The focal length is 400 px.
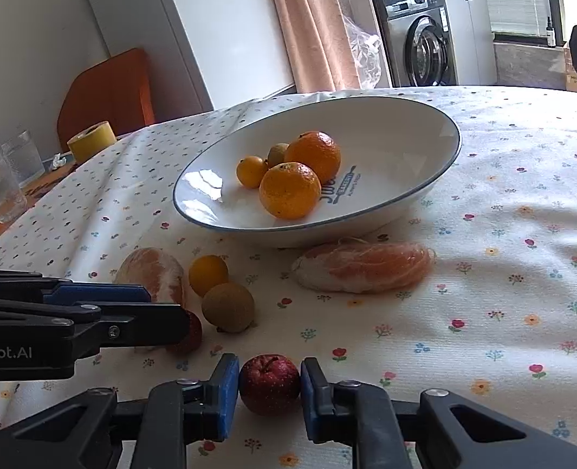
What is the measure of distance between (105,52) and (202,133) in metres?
1.120

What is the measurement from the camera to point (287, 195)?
25.6 centimetres

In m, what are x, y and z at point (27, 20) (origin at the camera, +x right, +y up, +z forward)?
(-0.899, 0.781, 1.055)

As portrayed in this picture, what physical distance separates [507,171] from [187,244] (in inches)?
9.50

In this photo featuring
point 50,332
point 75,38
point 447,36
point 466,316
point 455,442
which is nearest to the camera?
point 455,442

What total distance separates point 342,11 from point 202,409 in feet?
4.629

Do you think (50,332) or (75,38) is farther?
(75,38)

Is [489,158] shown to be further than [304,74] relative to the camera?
No

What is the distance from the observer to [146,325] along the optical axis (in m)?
0.148

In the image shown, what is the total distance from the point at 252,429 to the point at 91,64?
1522mm

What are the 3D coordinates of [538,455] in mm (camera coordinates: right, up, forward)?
(45, -38, 54)

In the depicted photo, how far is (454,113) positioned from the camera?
0.372 metres

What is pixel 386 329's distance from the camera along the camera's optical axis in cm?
18.0

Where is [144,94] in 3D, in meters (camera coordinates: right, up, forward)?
(-0.415, 0.417, 1.087)

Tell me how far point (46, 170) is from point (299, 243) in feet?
2.340

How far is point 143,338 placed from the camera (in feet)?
0.483

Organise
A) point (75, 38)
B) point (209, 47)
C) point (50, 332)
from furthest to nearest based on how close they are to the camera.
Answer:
point (75, 38), point (209, 47), point (50, 332)

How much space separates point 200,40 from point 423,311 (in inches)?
41.15

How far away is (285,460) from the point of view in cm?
13.8

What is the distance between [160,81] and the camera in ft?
3.839

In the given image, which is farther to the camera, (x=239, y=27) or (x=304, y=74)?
(x=304, y=74)

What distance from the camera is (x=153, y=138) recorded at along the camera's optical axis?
23.38 inches

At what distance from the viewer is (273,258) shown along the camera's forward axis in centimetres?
24.9
